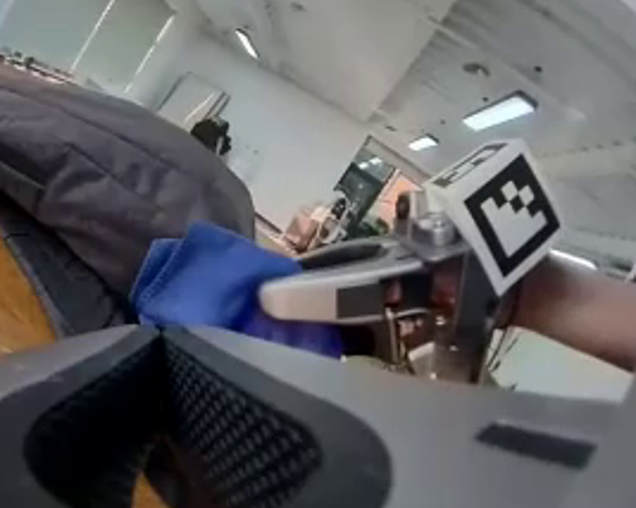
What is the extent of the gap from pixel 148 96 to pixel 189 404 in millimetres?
4966

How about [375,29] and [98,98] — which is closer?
[98,98]

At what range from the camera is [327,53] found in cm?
435.3

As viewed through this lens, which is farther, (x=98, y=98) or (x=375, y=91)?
(x=375, y=91)

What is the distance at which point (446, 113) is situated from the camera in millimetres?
4247

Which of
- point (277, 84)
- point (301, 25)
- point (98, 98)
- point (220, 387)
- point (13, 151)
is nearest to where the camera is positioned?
point (220, 387)

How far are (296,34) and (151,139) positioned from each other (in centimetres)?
478.4

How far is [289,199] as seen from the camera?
4.710 meters

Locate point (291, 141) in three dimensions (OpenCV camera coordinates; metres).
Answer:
(-0.279, -1.399, 4.553)

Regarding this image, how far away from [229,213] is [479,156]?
0.195m

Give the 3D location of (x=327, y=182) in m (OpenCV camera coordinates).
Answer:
(0.140, -0.882, 4.696)

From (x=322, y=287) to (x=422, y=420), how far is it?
0.161m

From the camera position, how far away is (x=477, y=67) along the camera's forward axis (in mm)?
2547

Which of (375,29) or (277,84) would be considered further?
(277,84)

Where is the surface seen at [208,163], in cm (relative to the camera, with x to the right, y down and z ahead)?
(-10.7, -9.0, 35.0)

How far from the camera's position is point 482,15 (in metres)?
2.395

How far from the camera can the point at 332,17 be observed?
3443mm

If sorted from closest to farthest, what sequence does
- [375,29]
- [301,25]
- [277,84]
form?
[375,29], [301,25], [277,84]

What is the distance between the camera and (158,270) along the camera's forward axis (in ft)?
0.780

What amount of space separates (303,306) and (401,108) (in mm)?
5038

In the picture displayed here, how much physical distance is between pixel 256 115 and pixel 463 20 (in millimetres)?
2734

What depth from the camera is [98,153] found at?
9.91 inches

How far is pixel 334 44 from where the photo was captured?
4038mm
